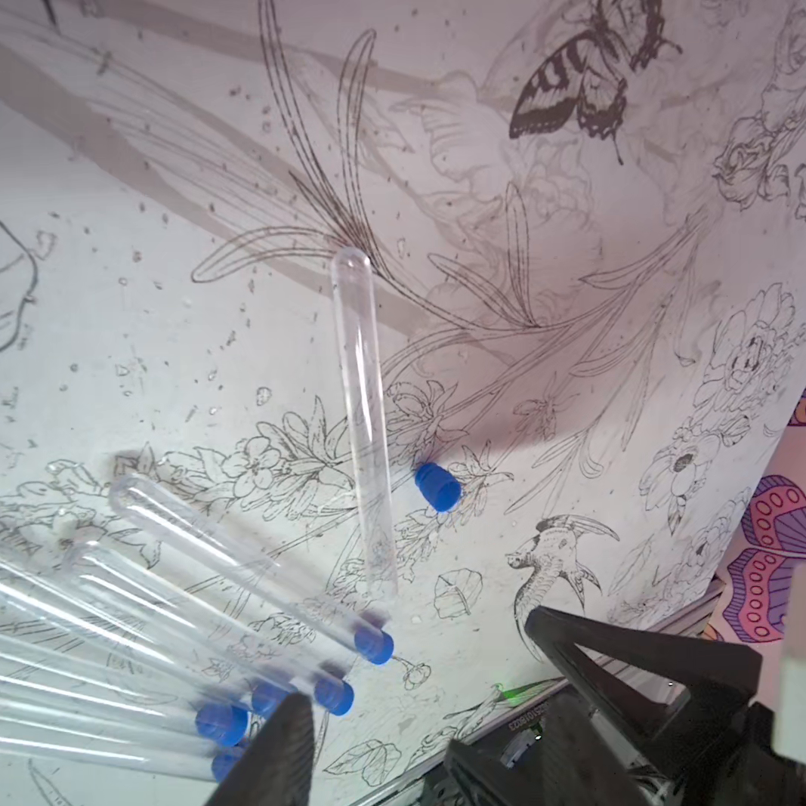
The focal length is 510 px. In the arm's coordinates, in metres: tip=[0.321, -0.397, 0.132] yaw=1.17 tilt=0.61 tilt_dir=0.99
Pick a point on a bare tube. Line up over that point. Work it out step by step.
Bare tube: pixel (354, 306)
Where the gripper would land: (238, 429)
Error right in the image ≈ 0.047 m
Error up in the image ≈ 0.032 m
Image right, in the arm's axes = (cos(yaw), sin(yaw)) = (cos(1.17), sin(1.17)) = (0.390, 0.921)
Image up, in the arm's axes = (-sin(yaw), cos(yaw)) = (-0.921, 0.390)
Move = error right × image right + error up × image up = 0.047 × (0.390, 0.921) + 0.032 × (-0.921, 0.390) = (-0.011, 0.056) m
Goal = tip + move = (0.321, -0.397) + (-0.011, 0.056) = (0.310, -0.341) m
Length of the move = √((-0.011)² + 0.056²) = 0.057 m
Lined up to begin with (within 0.02 m)? 0.057 ≥ 0.02, so no
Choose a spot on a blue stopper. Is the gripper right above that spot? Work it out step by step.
Blue stopper: pixel (440, 489)
Where the gripper would land: (238, 429)
Error right in the image ≈ 0.072 m
Error up in the image ≈ -0.043 m
Image right, in the arm's axes = (cos(yaw), sin(yaw)) = (cos(1.17), sin(1.17)) = (0.390, 0.921)
Image up, in the arm's axes = (-sin(yaw), cos(yaw)) = (-0.921, 0.390)
Move = error right × image right + error up × image up = 0.072 × (0.390, 0.921) + (-0.043) × (-0.921, 0.390) = (0.068, 0.050) m
Goal = tip + move = (0.321, -0.397) + (0.068, 0.050) = (0.389, -0.347) m
Length of the move = √(0.068² + 0.050²) = 0.084 m
Lined up (within 0.02 m)? 0.084 ≥ 0.02, so no
